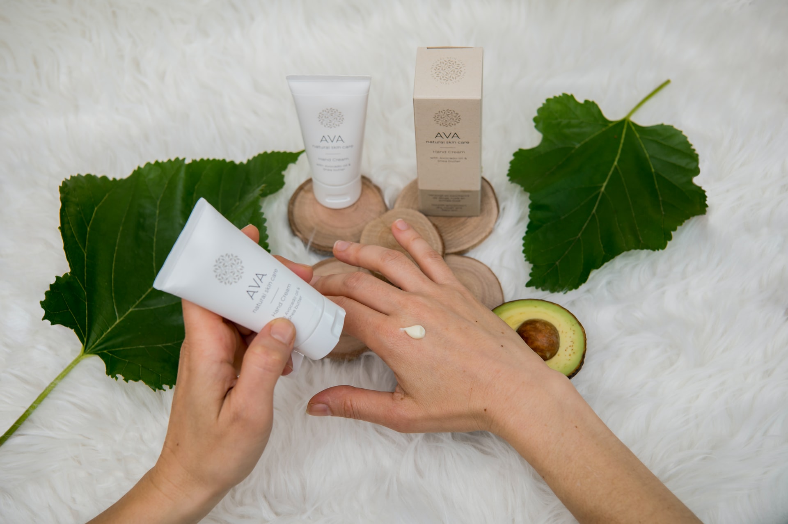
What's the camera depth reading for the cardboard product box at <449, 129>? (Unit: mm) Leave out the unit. 564
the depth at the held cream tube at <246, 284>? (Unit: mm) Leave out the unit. 442
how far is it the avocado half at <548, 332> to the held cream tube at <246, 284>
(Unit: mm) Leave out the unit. 264
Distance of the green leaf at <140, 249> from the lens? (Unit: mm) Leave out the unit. 606
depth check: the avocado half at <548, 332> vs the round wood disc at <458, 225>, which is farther round wood disc
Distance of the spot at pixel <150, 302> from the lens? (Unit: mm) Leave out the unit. 600
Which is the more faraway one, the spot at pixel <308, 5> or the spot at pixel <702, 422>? spot at pixel <308, 5>
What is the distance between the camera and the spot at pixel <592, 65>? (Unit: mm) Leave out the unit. 731
